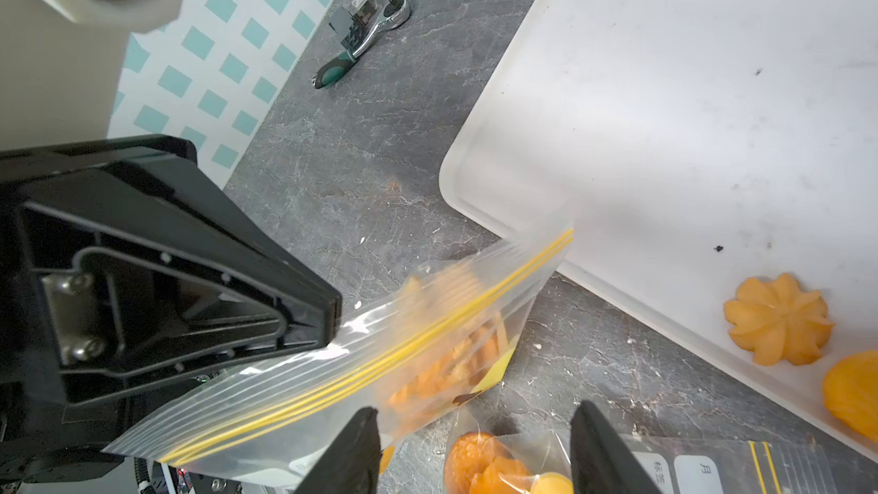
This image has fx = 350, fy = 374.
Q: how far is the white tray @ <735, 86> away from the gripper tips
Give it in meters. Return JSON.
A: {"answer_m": 0.256}
